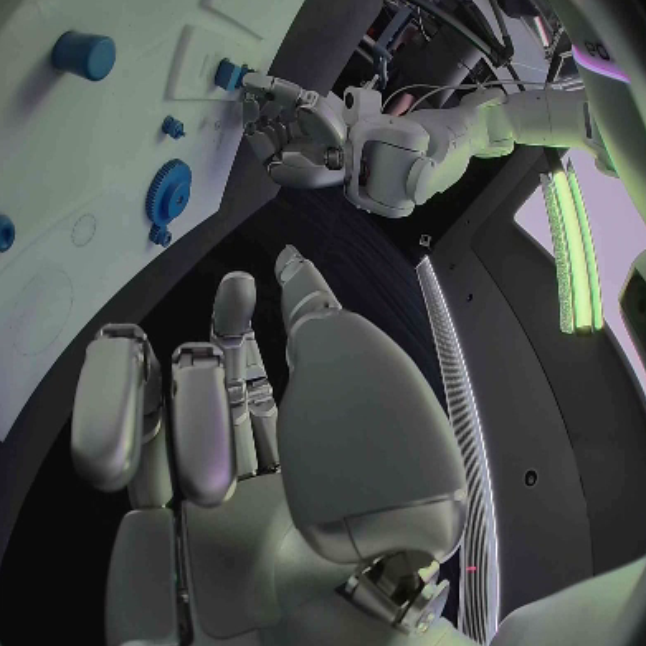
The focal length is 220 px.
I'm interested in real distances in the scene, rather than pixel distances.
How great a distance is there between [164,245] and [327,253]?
1.27 m

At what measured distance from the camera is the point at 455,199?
98.97 inches

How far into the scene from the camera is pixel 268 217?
115.9cm

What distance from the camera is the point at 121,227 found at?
142mm

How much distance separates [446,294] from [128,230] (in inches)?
99.69

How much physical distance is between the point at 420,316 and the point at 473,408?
918mm

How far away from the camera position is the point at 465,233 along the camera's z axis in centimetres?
236.9

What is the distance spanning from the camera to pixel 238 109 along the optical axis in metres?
0.22

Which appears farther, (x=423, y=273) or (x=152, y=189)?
(x=423, y=273)

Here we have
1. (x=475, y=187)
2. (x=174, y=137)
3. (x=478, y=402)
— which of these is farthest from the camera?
(x=475, y=187)

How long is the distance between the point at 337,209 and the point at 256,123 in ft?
6.35

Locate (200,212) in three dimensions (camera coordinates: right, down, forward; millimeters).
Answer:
(-182, -139, 291)

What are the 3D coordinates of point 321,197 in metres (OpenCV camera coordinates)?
(0.001, -0.899, 1.887)

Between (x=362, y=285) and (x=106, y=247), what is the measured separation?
1.50 metres

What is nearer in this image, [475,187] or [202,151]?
[202,151]

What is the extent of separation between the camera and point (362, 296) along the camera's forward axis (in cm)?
146.3

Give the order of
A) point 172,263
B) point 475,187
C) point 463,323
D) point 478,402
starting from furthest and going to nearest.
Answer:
point 475,187 > point 463,323 > point 478,402 > point 172,263

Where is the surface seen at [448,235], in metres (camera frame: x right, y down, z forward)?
(1.658, -0.926, 2.630)

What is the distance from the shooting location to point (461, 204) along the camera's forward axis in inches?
99.61

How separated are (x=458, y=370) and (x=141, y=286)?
6.481 ft

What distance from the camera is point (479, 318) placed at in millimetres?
1696

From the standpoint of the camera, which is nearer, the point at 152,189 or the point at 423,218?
the point at 152,189

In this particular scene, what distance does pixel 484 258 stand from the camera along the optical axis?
193.4 centimetres
